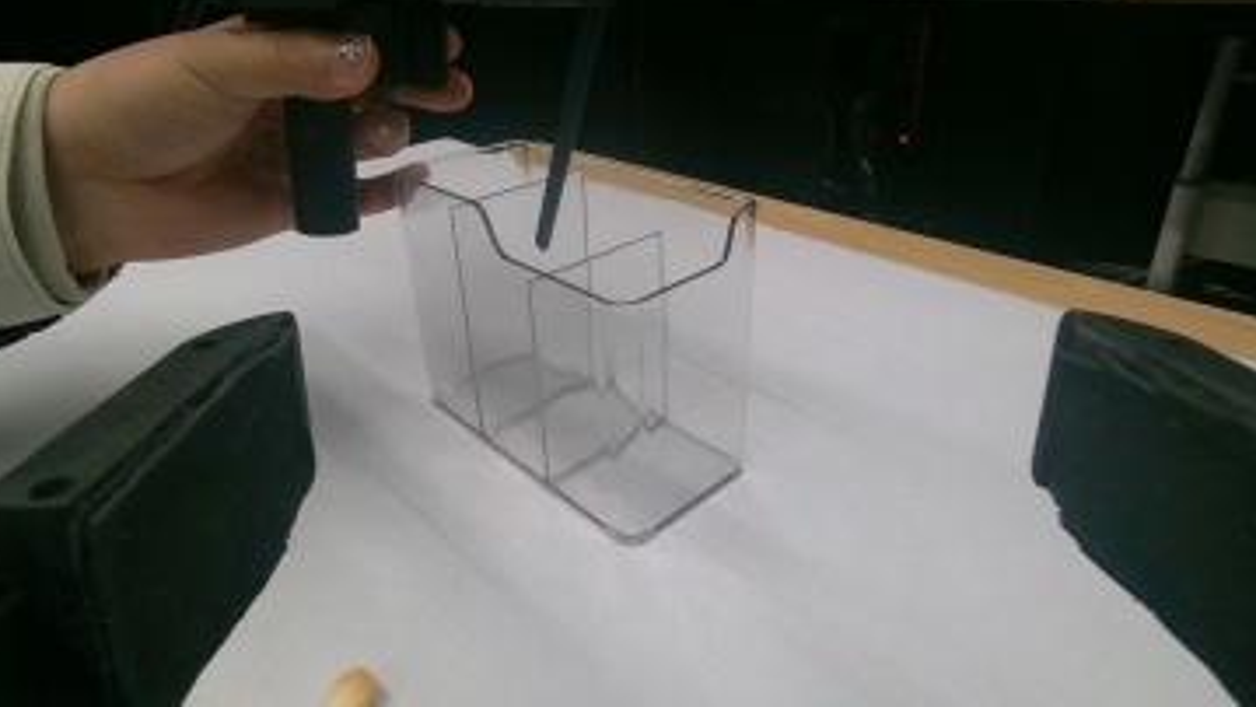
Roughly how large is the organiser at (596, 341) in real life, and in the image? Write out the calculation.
True size ≈ 12.7 cm
Edge pixels: (564, 502), (583, 159)
Size in the image = √((583 - 564)² + (502 - 159)²) = 344 px
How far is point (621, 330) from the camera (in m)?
0.211
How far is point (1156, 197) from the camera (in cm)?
184.3
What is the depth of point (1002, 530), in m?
0.244
